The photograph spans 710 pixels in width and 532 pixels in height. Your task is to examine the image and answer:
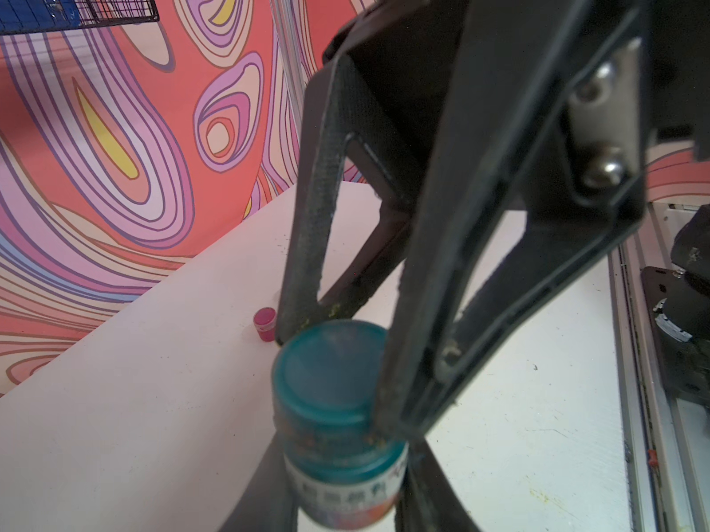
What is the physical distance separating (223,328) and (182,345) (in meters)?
0.061

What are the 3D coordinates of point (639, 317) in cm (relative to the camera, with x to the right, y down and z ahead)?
(35.7, 6.0, 39.2)

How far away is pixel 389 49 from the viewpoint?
3.14 inches

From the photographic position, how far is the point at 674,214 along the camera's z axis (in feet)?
1.770

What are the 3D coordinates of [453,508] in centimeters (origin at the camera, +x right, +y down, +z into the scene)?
(2.1, 4.8, 6.4)

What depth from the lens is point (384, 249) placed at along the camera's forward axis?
0.108m

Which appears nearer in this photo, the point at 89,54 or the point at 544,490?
the point at 544,490

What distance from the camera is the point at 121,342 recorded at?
456 millimetres

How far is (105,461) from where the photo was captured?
0.323 metres

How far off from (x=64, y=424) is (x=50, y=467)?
2.06 inches

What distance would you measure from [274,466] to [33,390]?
559 millimetres

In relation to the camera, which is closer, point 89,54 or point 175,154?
point 89,54

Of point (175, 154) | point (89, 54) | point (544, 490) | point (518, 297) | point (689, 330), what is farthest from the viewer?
point (175, 154)

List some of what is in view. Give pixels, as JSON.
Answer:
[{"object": "paint jar", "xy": [344, 464]}]

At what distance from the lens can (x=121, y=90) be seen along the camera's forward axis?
0.471 metres

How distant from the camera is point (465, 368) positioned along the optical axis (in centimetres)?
6.7

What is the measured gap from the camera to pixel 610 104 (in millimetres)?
57

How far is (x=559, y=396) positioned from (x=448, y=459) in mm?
140
